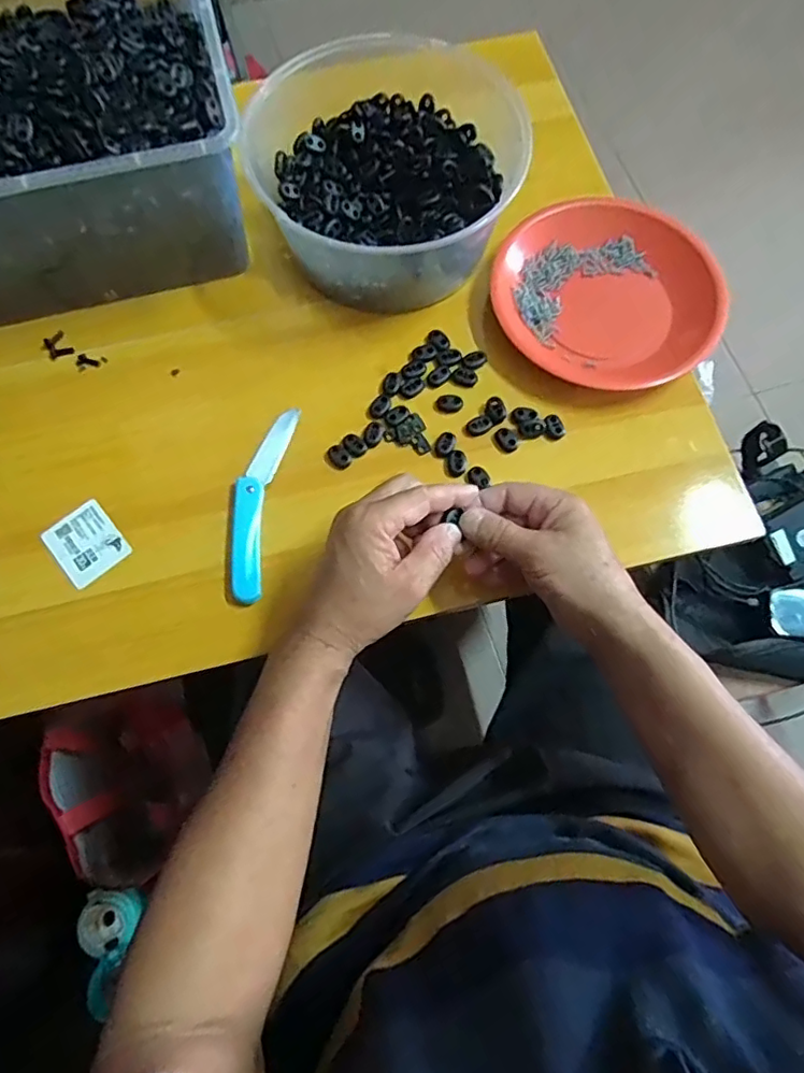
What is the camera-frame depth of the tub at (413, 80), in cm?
53.2
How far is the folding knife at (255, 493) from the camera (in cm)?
48.6
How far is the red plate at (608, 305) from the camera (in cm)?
53.4
